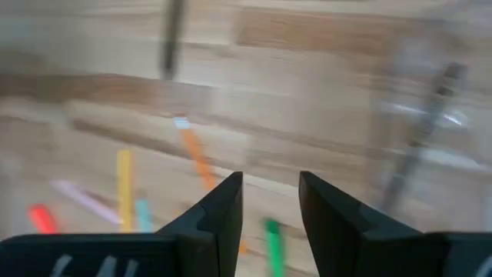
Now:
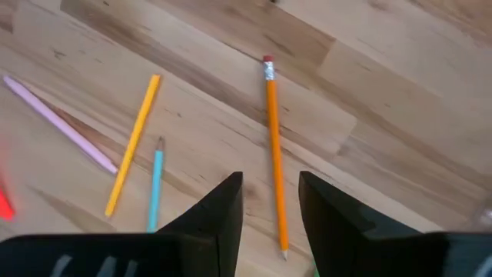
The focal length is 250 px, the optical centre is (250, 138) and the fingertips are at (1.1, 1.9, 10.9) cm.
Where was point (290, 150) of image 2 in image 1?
[218, 173]
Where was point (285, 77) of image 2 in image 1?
[193, 123]
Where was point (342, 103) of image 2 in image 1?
[235, 127]
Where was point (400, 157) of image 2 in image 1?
[292, 152]
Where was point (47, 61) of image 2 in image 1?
[76, 163]
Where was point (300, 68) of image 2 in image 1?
[198, 113]
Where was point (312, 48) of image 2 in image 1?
[200, 98]
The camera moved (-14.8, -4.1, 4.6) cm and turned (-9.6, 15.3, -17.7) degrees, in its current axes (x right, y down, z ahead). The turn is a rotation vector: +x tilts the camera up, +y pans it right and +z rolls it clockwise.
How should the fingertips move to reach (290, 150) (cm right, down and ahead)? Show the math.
Same point in image 1: (218, 173)
Lens distortion: small
Corrected for the turn = (218, 173) rotated by (9.6, -15.3, 17.7) degrees = (144, 109)
Disparity in x = 144 - 290 = -146 px
Pixels from centre = 144 - 250 = -106 px
Depth = (focal length * move right - pixels from centre * move ahead) / disparity = (250 * (-14.8) - (-106) * 4.6) / (-146) = (-3700 - (-487.6)) / (-146) = -3212.4 / (-146) = 22.0 cm
Right of the camera = (x - centre x) * depth / focal length = (290 - 250) * 22.0 / 250 = 3.5 cm
Down from the camera = (y - centre y) * depth / focal length = (150 - 138) * 22.0 / 250 = 1.1 cm
Offset = (right, down, depth) - fingertips = (3.5, 1.1, 22.0) - (1.1, 1.9, 10.9) = (2.4, -0.8, 11.1) cm
Between the fingers? no
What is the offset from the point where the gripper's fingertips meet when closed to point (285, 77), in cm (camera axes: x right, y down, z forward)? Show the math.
Same point in image 1: (193, 123)
Lens distortion: small
Corrected for the turn = (193, 123) rotated by (9.6, -15.3, 17.7) degrees = (130, 46)
Disparity in x = 130 - 285 = -155 px
Pixels from centre = 130 - 250 = -120 px
Depth = (focal length * move right - pixels from centre * move ahead) / disparity = (250 * (-14.8) - (-120) * 4.6) / (-155) = (-3700 - (-552)) / (-155) = -3148 / (-155) = 20.3 cm
Right of the camera = (x - centre x) * depth / focal length = (285 - 250) * 20.3 / 250 = 2.8 cm
Down from the camera = (y - centre y) * depth / focal length = (77 - 138) * 20.3 / 250 = -5.0 cm
Offset = (right, down, depth) - fingertips = (2.8, -5.0, 20.3) - (1.1, 1.9, 10.9) = (1.7, -6.9, 9.4) cm
Between the fingers? no
